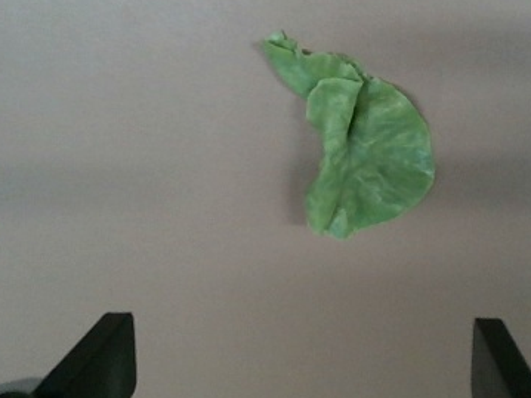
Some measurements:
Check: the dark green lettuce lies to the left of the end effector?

No.

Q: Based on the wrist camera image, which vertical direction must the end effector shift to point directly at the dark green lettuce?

Up.

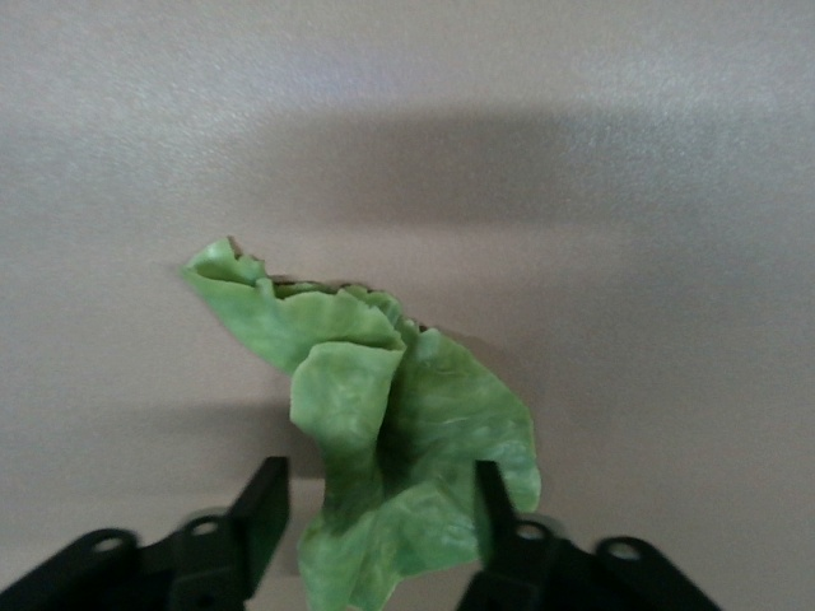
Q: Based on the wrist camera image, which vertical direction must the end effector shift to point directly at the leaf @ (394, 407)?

Up.

